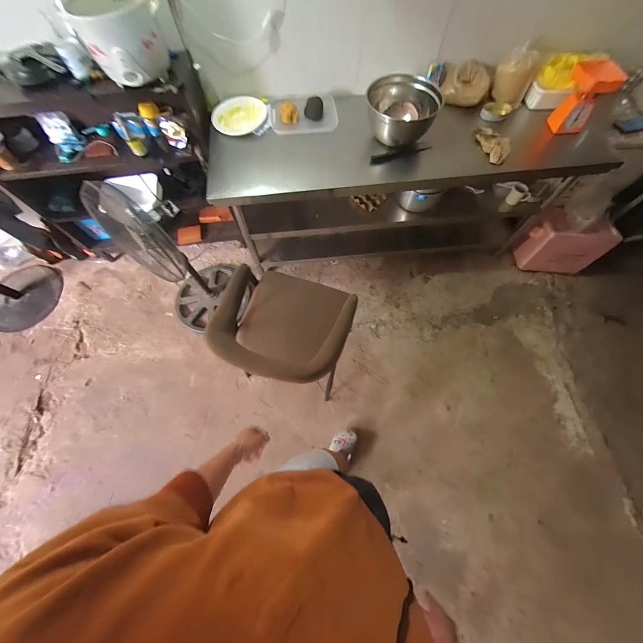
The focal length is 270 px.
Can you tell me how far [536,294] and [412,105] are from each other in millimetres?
1467

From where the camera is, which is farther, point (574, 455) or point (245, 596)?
point (574, 455)

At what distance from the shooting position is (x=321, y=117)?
1307mm

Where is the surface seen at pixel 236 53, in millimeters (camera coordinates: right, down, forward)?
(-377, -1187, 1199)

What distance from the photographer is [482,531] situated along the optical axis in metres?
1.353

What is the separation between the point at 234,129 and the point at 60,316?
1787 mm

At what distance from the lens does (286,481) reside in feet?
1.726

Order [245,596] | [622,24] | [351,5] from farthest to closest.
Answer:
[622,24] → [351,5] → [245,596]

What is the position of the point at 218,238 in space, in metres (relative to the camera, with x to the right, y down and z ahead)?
(-0.727, -0.583, 1.916)

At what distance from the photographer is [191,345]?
1680 millimetres

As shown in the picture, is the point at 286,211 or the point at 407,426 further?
the point at 286,211

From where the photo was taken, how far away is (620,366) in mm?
1646

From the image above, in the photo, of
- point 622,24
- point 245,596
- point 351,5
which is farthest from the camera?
point 622,24

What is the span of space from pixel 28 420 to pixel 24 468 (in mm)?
287

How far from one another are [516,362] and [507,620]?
1.243 m

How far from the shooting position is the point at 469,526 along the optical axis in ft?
4.427

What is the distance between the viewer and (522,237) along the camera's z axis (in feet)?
5.717

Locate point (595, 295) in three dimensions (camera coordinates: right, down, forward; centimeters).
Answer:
(178.7, -17.2, 176.7)

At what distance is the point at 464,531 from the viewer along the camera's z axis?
1.336 metres

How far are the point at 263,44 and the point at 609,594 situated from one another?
3.029m

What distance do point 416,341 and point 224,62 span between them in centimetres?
172.8

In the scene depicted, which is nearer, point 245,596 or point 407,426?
point 245,596

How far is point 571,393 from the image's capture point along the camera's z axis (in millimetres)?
1627
